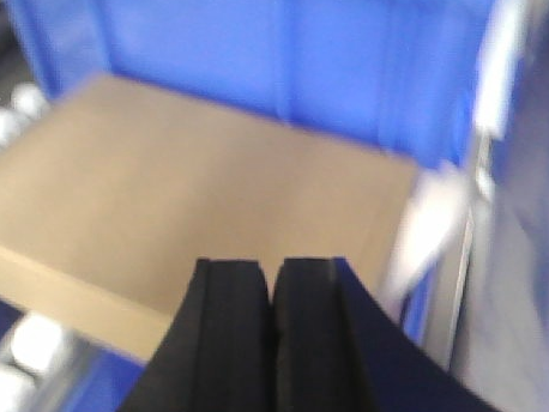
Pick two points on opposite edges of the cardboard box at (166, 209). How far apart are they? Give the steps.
Physical size ≈ 15.7 cm
Opposite edges: (126, 351), (198, 99)
Size in pixels = sqrt((198 - 126)^2 + (351 - 99)^2) = 262 px
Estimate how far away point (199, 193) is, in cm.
31.9
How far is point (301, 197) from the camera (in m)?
0.316
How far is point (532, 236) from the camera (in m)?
0.335
